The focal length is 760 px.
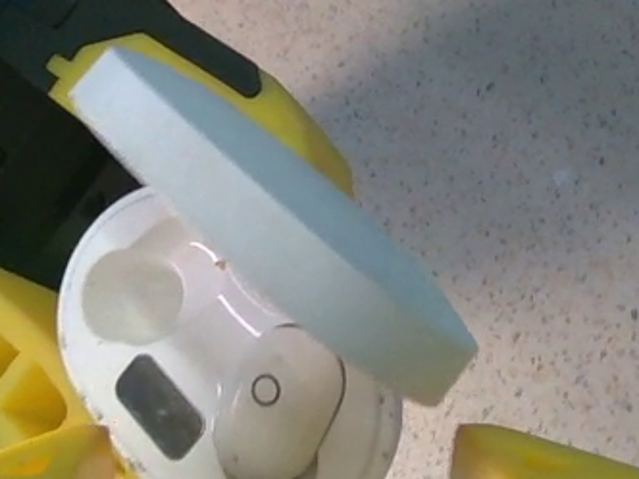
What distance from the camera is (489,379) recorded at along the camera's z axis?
360 mm

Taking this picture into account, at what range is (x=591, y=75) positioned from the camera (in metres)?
0.373

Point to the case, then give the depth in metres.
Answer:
(133, 379), 0.108 metres

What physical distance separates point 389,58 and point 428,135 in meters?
0.057

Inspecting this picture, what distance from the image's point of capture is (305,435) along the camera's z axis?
0.330 feet

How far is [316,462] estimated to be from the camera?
0.101 meters

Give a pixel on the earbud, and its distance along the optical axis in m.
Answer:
[278, 408], 0.101 m

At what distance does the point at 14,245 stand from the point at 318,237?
11.4 centimetres

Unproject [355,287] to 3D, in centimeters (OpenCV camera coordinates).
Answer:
(0.4, 0.5, 8.2)

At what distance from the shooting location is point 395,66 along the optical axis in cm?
43.1

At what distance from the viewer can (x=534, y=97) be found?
1.264ft

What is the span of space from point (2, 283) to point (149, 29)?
0.182 ft

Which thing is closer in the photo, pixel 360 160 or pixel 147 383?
pixel 147 383

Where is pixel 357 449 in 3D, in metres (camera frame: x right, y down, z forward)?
(0.005, 0.027, 0.100)

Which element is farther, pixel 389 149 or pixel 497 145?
pixel 389 149

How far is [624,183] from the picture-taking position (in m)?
0.353

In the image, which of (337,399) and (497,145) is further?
(497,145)

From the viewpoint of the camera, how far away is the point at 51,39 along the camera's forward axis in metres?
0.146

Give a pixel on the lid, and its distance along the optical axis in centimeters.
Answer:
(268, 214), 8.2 centimeters

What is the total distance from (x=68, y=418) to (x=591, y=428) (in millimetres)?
266
